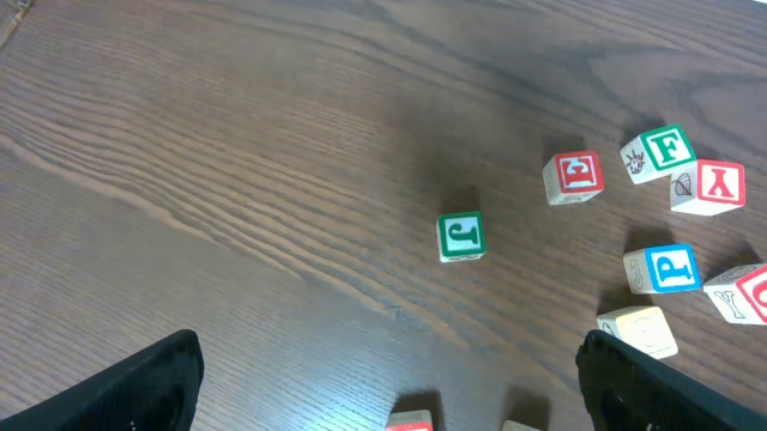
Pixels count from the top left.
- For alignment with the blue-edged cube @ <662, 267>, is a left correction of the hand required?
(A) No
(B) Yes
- (A)
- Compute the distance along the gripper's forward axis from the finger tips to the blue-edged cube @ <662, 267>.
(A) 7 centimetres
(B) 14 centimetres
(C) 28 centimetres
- (B)
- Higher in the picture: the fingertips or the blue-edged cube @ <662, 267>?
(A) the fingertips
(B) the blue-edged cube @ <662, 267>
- (B)
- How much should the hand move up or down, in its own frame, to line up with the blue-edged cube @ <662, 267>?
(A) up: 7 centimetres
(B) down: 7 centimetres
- (B)
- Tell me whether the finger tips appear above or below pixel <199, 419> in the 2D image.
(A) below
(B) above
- (B)
